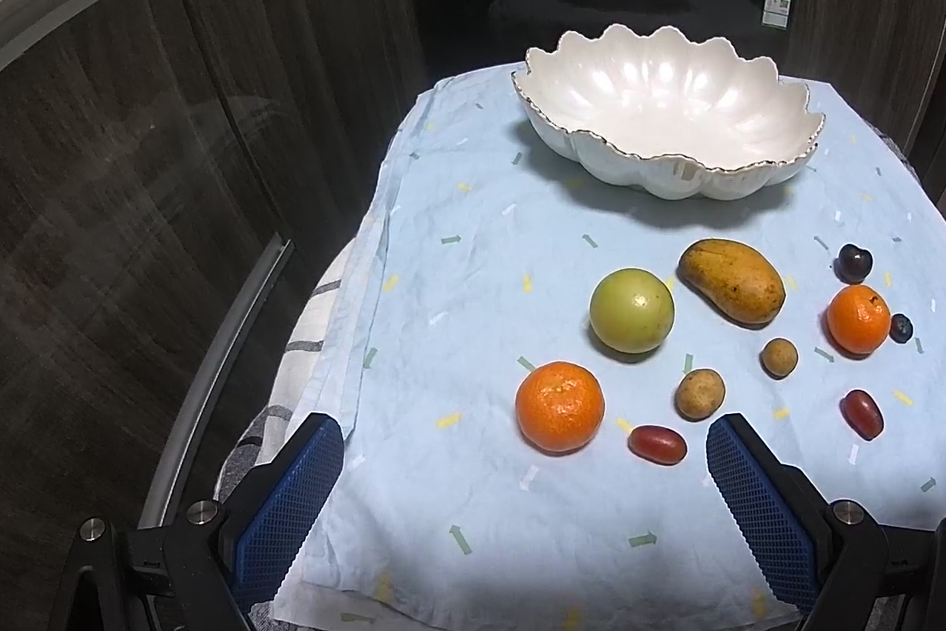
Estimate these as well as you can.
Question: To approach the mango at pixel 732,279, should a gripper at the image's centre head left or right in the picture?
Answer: right

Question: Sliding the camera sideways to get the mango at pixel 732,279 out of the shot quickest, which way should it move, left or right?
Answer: left

